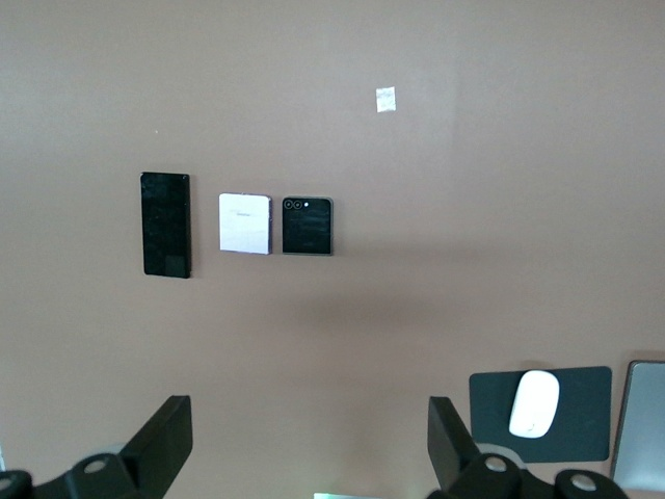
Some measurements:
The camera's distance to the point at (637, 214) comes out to 21.1 in.
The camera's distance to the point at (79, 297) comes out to 25.6 in.
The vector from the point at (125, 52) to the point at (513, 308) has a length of 25.9 in.
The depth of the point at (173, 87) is 21.9 in.
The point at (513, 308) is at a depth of 23.0 in.
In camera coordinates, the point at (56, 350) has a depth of 26.7 in.
